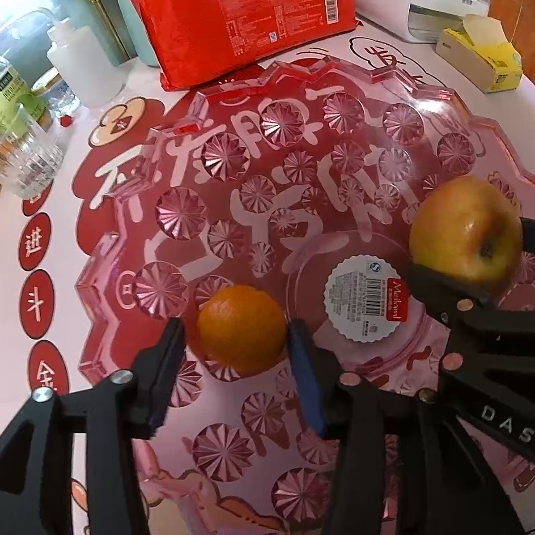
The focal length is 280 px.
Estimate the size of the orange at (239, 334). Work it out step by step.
Physical size ~ 3.1 cm
Edges: (227, 366), (257, 290)
Size in pixels = sqrt((257 - 227)**2 + (366 - 290)**2) = 82 px
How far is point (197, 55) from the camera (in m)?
0.211
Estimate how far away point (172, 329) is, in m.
0.103
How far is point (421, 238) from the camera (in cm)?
10.6
